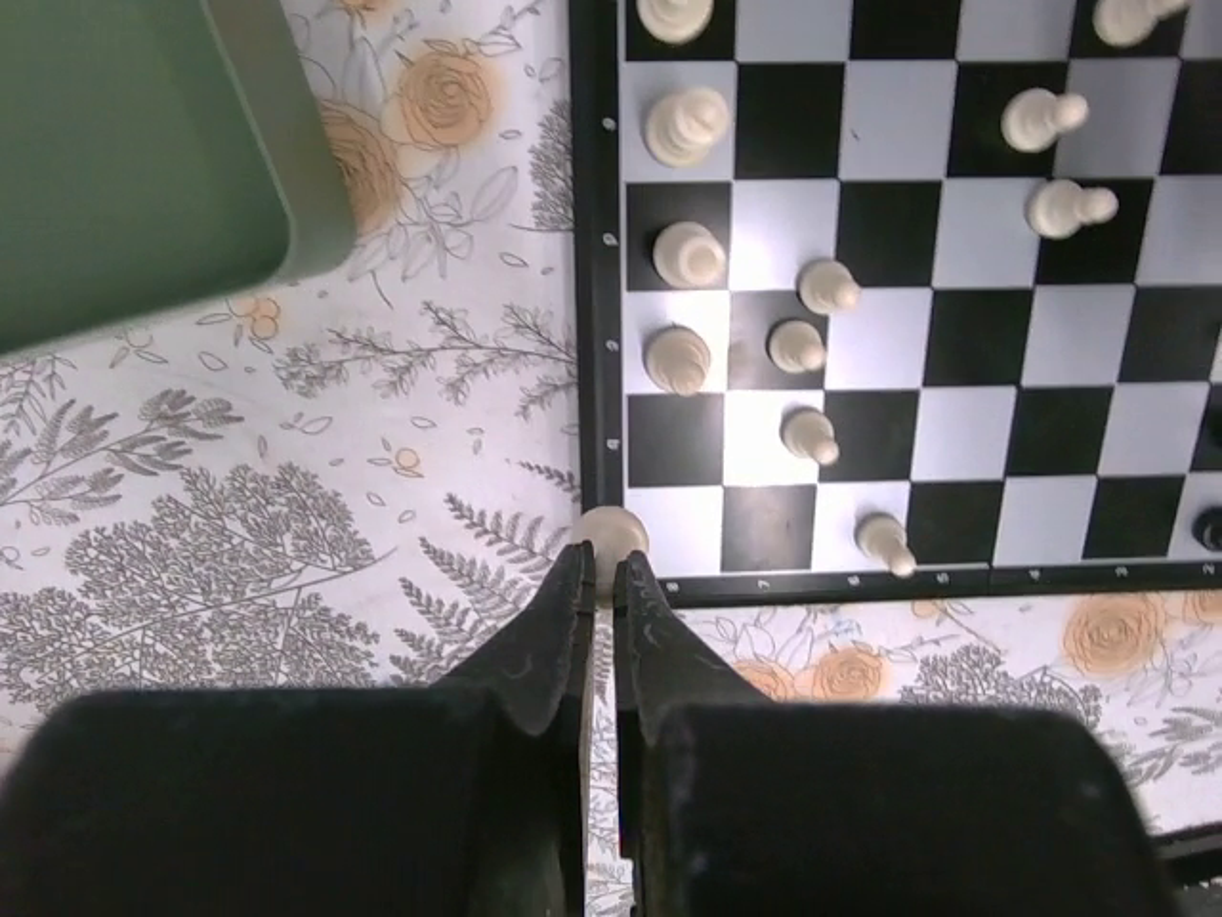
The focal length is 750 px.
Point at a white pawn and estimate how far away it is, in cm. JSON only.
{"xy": [1062, 205], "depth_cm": 21.3}
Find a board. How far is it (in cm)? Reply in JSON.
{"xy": [1016, 386], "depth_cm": 24.0}
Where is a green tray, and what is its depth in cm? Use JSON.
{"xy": [172, 172], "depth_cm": 22.6}
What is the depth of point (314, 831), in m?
0.034
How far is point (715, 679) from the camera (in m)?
0.083
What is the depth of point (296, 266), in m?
0.186
